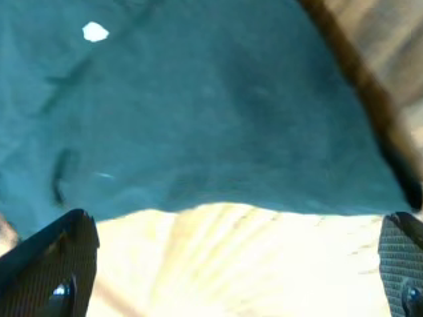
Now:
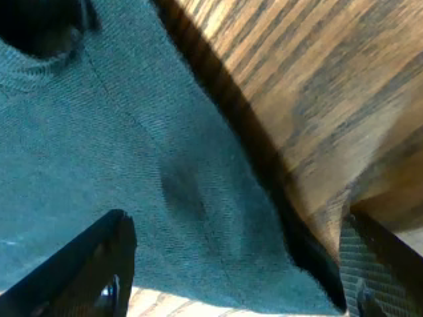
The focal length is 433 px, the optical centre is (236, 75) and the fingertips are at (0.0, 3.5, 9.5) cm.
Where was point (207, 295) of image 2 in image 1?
[296, 200]
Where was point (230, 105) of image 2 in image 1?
[318, 16]
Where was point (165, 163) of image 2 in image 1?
[256, 77]
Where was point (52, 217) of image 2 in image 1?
[143, 147]
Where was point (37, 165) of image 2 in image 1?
[136, 95]
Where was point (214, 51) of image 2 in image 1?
out of view
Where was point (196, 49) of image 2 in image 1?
out of view
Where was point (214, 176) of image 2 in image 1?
[304, 84]
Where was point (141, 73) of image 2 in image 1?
out of view
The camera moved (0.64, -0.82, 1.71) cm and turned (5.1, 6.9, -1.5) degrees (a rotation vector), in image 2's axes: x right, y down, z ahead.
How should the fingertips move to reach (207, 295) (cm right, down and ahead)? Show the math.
Same point in image 1: (296, 200)
Lens distortion: small
Without the rotation = (296, 200) rotated by (-5.1, -6.9, 1.5) degrees = (241, 243)
Shift in y = 243 - 295 = -52 px
Pixels from centre = 243 - 75 = 168 px
Depth = (focal length * move down - pixels from centre * move ahead) / shift = (433 * (-0.82) - 168 * 1.71) / (-52) = (-355.06 - 287.28) / (-52) = -642.34 / (-52) = 12.4 cm
Right of the camera = (x - centre x) * depth / focal length = (207 - 236) * 12.4 / 433 = -0.8 cm
Down from the camera = (y - centre y) * depth / focal length = (295 - 75) * 12.4 / 433 = 6.3 cm
From the fingertips = (right, down, depth) - fingertips = (-0.8, 6.3, 12.4) - (0.0, 3.5, 9.5) = (-0.8, 2.8, 2.9) cm
Between the fingers? no
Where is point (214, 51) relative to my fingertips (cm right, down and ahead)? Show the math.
Same point in image 1: out of view, so can't triangulate
Depth by eye: about 8.6 cm
Right of the camera = (x - centre x) * depth / focal length = (214 - 236) * 8.6 / 433 = -0.4 cm
Down from the camera = (y - centre y) * depth / focal length = (51 - 75) * 8.6 / 433 = -0.5 cm
From the fingertips = (right, down, depth) - fingertips = (-0.4, -0.5, 8.6) - (0.0, 3.5, 9.5) = (-0.4, -4.0, -0.9) cm
Between the fingers? no
